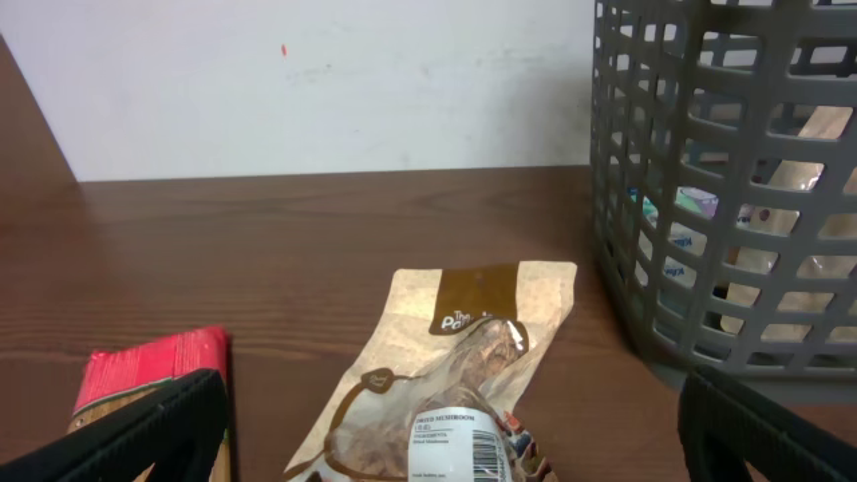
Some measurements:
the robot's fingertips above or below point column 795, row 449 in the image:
Above.
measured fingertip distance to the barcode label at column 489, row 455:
13.1 centimeters.
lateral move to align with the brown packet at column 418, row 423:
Left 0.6 centimeters.
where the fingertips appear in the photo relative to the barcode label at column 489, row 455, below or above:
Above.
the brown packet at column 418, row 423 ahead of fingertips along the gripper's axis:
8.8 centimeters.
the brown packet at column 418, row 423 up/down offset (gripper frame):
Down 10.9 centimeters.
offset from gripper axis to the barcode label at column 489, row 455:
Right 2.8 centimeters, down 10.8 centimeters.
